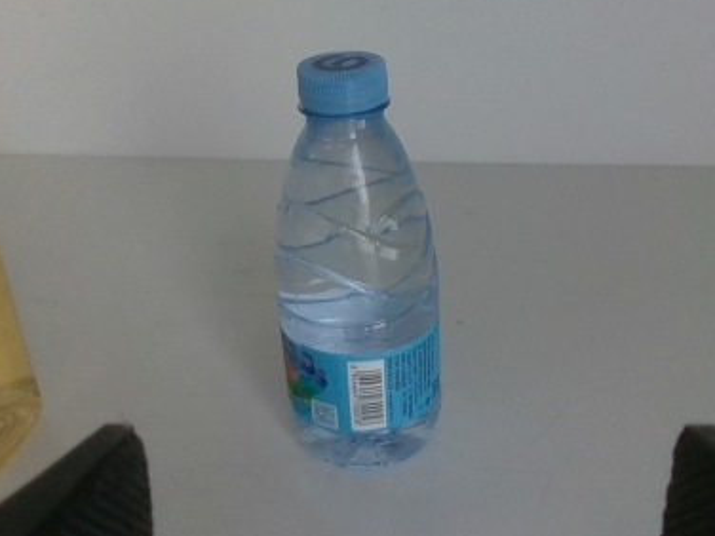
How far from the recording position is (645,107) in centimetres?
60.5

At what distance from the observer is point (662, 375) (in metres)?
0.407

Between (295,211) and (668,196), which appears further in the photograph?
(668,196)

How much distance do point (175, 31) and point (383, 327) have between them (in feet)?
1.223

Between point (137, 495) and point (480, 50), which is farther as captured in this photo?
point (480, 50)

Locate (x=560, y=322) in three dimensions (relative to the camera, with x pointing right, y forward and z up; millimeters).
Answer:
(106, 452, -28)

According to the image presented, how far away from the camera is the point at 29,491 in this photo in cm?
9.5

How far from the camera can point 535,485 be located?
34.5cm

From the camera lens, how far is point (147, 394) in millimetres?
411

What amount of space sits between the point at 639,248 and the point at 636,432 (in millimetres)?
181

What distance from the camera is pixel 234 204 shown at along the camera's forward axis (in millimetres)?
607

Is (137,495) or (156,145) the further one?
(156,145)

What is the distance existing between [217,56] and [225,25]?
0.076 ft

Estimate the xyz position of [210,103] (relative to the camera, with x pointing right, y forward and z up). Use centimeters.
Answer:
(-11.0, 63.7, 12.2)

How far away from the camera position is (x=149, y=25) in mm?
612

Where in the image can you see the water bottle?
(356, 282)

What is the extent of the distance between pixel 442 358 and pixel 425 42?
0.263m

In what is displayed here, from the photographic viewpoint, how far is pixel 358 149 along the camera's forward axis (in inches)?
12.06
